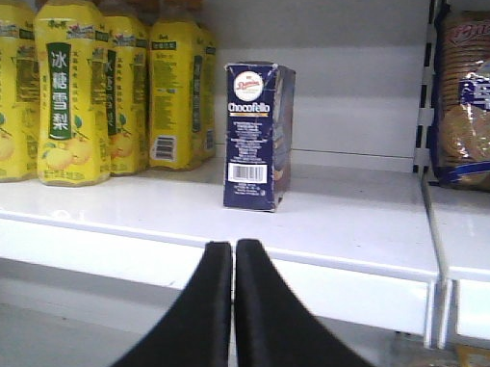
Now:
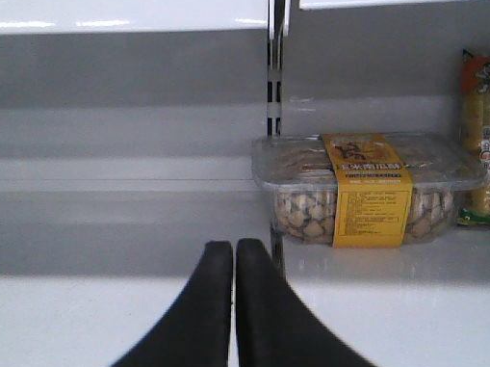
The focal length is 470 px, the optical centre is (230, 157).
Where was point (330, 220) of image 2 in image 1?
out of view
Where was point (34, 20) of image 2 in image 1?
hidden
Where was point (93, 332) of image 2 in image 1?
out of view
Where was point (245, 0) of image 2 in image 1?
[405, 306]
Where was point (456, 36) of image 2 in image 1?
out of view
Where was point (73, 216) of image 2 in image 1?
out of view
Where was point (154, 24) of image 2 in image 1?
[320, 309]
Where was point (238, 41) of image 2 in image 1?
hidden
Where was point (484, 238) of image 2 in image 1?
out of view
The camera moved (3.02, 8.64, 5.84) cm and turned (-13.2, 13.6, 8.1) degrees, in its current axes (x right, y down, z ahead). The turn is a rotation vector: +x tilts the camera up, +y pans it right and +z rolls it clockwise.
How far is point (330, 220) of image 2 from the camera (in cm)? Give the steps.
Match in image 1: out of view, so can't triangulate
Depth ≈ 50.5 cm
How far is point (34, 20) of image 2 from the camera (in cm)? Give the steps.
Match in image 1: hidden, so can't triangulate
Depth ≈ 24.3 cm
